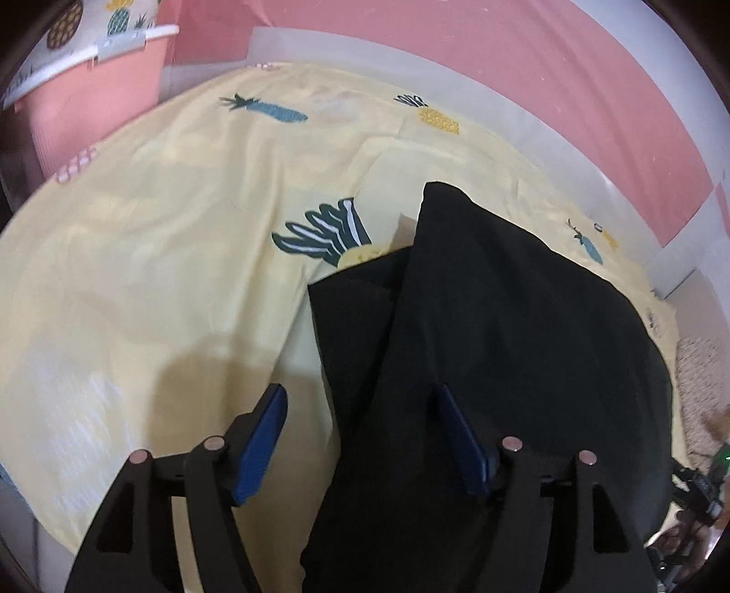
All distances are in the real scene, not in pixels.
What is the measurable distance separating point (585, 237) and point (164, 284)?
88.4 centimetres

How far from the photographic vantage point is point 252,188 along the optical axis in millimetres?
239

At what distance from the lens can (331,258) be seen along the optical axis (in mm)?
222

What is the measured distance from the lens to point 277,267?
0.196m

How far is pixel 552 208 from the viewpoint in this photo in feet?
1.820

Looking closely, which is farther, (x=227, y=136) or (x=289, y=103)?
(x=289, y=103)

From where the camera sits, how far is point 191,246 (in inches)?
7.09

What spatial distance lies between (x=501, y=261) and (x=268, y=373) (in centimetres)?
18.2

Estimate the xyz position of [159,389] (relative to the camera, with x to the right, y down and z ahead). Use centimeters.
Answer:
(-11.2, 4.3, 12.2)

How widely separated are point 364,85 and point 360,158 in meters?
0.416

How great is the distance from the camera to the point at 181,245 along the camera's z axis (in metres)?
0.177

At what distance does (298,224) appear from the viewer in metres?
0.232

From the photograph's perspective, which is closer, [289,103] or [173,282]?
[173,282]

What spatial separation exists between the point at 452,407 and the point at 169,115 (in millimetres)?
506

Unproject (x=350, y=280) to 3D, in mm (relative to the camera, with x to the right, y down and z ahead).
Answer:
(-7, -22, 193)

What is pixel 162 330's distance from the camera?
0.141m

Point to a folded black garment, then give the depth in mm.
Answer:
[502, 342], 169 mm

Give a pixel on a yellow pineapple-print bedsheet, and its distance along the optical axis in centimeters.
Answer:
[160, 283], 15.5 centimeters

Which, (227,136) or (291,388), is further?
(227,136)
